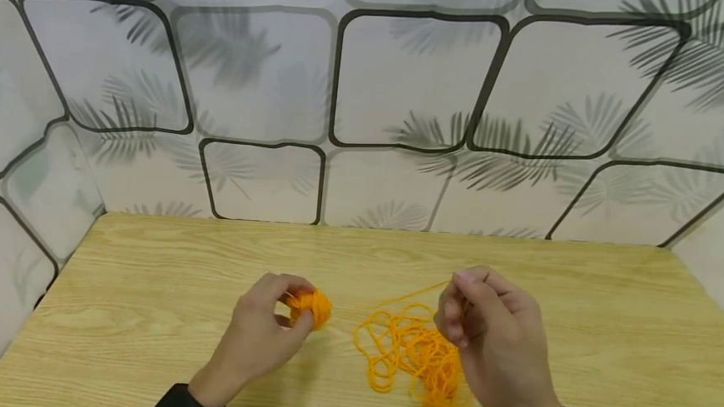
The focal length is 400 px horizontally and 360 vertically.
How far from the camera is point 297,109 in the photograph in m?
0.531

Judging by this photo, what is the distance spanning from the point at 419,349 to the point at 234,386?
26.9 centimetres

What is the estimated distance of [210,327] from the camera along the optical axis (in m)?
0.527

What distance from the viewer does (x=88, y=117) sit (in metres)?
0.509

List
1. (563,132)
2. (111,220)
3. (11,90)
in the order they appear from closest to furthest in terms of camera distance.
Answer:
(11,90) → (563,132) → (111,220)

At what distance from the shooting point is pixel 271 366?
0.368 meters

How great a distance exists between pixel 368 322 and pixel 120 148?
466 millimetres

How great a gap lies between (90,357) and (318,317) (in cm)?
31.4

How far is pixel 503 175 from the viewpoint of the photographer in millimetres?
639

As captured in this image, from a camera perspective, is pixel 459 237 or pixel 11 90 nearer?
pixel 11 90

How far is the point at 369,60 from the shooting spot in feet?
1.627

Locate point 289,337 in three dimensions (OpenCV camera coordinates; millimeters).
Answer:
(-72, 147, 388)

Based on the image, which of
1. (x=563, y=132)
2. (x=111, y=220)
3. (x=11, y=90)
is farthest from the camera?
(x=111, y=220)

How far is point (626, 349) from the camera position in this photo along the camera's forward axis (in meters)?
0.602

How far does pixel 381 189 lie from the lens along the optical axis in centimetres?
65.7

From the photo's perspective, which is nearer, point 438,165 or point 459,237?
point 438,165

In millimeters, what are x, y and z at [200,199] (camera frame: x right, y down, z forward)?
(-279, -7, 656)

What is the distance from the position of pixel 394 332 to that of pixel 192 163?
0.408m

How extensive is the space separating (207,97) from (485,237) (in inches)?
20.56

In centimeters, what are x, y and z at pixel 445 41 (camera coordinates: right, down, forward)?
(9.3, -20.7, 48.7)

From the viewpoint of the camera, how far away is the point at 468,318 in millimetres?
364

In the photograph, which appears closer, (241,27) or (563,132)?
(241,27)

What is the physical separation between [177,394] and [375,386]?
0.253 metres
